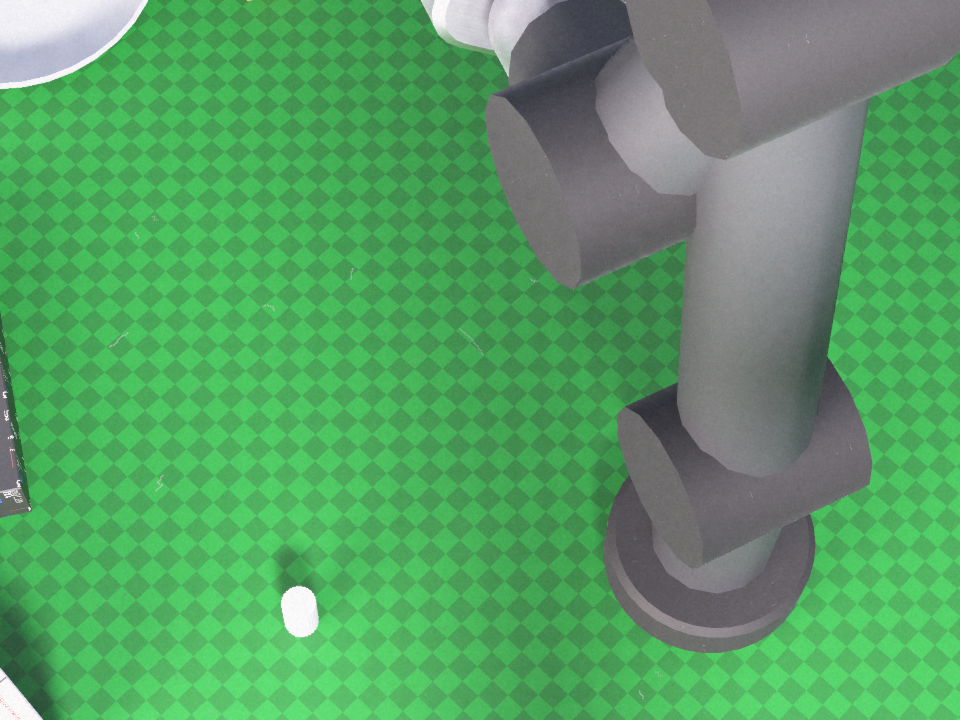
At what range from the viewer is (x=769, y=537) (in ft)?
3.459

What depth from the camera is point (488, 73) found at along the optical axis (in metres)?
1.283

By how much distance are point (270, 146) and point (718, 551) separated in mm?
417

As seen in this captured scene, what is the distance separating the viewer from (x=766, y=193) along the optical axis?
797mm

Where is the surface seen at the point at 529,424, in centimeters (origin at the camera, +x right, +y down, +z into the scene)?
(2.8, 3.6, 118.7)

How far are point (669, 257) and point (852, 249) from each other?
0.107m

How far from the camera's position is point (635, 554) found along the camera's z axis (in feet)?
3.670

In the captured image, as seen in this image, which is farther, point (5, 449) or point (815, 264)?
point (5, 449)

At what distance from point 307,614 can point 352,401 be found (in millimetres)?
139

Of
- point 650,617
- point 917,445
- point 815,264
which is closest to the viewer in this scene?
point 815,264

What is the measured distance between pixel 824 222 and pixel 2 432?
513mm

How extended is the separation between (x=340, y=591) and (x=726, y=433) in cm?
28.5

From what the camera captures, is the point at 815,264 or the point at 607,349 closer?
the point at 815,264

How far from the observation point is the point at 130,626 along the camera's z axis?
1132 millimetres

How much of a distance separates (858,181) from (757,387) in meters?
0.381

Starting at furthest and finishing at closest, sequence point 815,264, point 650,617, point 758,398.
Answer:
point 650,617, point 758,398, point 815,264

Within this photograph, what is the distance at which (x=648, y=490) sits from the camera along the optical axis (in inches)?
40.41

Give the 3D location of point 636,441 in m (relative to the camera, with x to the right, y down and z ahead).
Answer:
(0.074, 0.039, 1.010)

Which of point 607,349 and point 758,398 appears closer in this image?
point 758,398

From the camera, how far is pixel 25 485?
1.151 m

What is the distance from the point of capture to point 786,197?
79.8cm

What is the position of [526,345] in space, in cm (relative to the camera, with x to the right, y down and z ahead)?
(2.6, -0.8, 120.7)

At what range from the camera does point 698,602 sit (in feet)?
3.636
